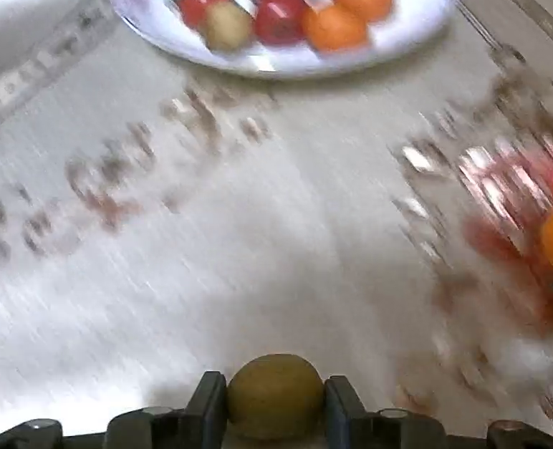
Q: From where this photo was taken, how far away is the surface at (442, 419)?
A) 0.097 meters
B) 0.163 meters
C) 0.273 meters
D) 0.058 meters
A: B)
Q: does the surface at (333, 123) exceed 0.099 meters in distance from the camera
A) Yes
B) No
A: A)
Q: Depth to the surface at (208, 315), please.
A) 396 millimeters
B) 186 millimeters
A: B)
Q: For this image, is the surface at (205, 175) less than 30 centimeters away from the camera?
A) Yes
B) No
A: A)
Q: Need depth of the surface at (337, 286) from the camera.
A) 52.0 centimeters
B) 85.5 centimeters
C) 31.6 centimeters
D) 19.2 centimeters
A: D)
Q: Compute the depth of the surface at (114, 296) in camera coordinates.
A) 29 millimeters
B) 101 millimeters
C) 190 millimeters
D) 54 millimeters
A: C)
